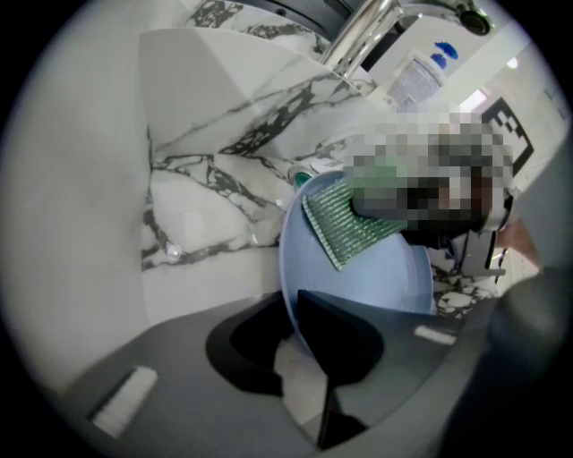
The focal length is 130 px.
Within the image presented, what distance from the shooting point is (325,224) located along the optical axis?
0.14 m

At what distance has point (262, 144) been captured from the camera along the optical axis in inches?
6.12

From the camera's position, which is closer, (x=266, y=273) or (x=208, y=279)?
(x=208, y=279)

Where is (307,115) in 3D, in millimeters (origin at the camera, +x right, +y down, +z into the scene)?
(22, -132, 132)

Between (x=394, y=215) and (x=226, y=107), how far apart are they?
184 mm

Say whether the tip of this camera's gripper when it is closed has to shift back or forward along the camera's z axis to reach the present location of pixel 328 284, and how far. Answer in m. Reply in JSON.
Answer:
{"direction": "forward", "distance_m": 0.025}

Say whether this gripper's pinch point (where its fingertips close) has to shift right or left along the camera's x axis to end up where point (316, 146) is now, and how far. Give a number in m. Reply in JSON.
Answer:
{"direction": "right", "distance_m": 0.034}

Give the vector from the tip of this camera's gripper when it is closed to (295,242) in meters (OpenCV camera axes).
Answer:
(-0.001, -0.038, 0.018)

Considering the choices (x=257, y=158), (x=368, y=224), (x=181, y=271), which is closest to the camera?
(x=181, y=271)

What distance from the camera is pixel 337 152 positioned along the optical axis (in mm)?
208

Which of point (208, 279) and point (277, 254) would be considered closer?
point (208, 279)

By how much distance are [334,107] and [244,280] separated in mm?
211

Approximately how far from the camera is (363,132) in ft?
0.57

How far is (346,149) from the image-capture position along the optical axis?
207 millimetres

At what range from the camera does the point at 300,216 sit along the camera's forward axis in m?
0.14

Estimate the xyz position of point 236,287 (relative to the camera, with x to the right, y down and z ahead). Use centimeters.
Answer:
(-4.2, 4.9, 9.9)

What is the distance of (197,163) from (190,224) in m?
0.08

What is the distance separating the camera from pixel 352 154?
0.22 m

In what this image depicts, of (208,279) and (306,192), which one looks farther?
(306,192)

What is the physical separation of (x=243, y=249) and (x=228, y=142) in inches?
4.93

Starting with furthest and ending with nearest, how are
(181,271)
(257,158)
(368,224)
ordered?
(257,158) > (368,224) > (181,271)

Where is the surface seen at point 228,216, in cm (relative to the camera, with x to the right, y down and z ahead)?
(-5.7, -1.0, 12.1)

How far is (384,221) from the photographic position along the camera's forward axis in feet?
0.40

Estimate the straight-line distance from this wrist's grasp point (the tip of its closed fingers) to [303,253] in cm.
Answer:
3.5

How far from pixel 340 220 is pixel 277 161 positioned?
12.4cm

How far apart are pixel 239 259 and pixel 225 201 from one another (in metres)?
0.06

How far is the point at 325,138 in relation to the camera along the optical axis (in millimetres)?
172
